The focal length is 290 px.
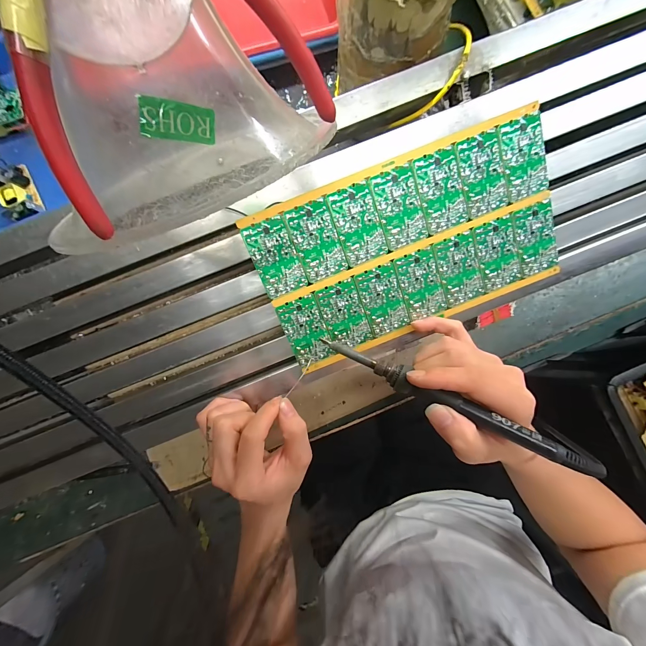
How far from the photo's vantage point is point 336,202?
0.782 ft

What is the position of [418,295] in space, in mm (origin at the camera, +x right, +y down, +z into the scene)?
(89, -26, 268)

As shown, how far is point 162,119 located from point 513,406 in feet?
0.84

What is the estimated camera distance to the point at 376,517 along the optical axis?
422mm

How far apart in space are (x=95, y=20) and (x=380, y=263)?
21.0 centimetres

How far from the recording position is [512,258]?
26.8cm

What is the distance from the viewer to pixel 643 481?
429mm

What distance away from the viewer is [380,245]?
0.827ft

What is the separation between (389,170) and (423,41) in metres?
0.12

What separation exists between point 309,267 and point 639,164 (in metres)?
0.34

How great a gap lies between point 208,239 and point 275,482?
8.83 inches

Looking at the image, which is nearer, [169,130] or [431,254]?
[169,130]

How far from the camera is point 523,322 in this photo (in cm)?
33.6

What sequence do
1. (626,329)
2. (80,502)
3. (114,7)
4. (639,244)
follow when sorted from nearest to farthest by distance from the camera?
1. (114,7)
2. (639,244)
3. (80,502)
4. (626,329)

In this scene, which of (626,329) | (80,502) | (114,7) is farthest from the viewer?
(626,329)

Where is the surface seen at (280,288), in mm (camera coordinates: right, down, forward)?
(-37, -30, 252)

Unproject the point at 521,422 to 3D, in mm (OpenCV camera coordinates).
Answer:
(136, 69, 199)

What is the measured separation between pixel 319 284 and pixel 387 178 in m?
0.10

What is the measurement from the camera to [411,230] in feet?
0.82

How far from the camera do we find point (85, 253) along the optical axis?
0.25 meters

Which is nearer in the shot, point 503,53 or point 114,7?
point 114,7

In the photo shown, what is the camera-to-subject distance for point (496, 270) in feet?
0.89

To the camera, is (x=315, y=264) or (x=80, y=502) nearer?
(x=315, y=264)
